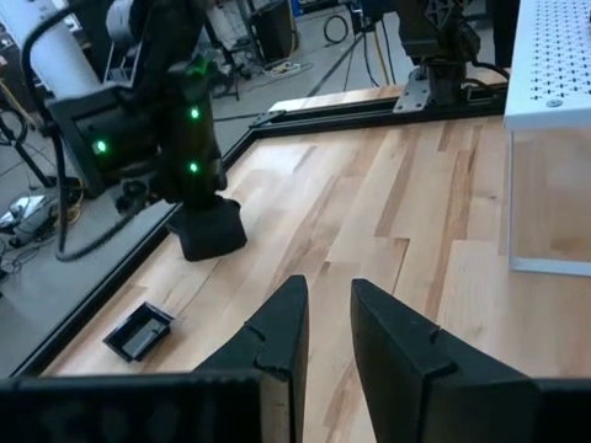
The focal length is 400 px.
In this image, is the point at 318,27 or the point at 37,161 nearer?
the point at 37,161

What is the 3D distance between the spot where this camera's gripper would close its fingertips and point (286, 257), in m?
0.37

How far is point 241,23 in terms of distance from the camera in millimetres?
4311

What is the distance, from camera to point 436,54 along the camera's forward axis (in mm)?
570

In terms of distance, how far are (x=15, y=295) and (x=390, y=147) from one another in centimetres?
257.8

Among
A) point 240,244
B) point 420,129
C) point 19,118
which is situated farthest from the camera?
point 19,118

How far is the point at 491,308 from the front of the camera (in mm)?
338

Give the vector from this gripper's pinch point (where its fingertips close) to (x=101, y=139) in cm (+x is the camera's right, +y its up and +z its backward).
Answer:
(-16.3, 8.5, -20.4)

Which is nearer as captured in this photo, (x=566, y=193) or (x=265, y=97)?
(x=566, y=193)

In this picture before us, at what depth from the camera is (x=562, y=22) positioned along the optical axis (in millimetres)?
384

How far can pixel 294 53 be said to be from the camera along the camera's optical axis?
460.9cm

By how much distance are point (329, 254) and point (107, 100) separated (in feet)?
0.89

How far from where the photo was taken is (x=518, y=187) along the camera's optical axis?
1.470ft

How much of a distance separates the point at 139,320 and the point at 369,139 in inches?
17.06

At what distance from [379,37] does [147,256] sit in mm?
916

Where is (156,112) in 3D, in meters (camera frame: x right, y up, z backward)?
(-0.119, 0.094, -0.343)

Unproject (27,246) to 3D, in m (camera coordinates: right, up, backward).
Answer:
(-1.927, -0.181, -2.837)

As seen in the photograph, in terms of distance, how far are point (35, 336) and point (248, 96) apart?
280.4cm

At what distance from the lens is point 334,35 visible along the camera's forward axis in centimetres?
462.4

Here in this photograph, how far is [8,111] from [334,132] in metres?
3.09

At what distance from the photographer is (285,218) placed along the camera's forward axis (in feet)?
1.79

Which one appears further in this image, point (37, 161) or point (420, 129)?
point (37, 161)

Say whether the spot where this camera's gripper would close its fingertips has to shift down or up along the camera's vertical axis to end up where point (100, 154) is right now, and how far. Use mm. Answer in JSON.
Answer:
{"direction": "up", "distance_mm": 73}

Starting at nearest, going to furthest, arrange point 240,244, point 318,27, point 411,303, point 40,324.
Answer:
point 411,303
point 240,244
point 40,324
point 318,27

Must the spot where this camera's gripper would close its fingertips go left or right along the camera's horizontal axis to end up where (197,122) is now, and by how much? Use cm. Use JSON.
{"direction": "left", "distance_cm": 9.8}

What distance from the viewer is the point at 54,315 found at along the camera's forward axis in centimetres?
207.1

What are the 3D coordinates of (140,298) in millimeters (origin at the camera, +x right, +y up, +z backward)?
(-195, -97, -501)
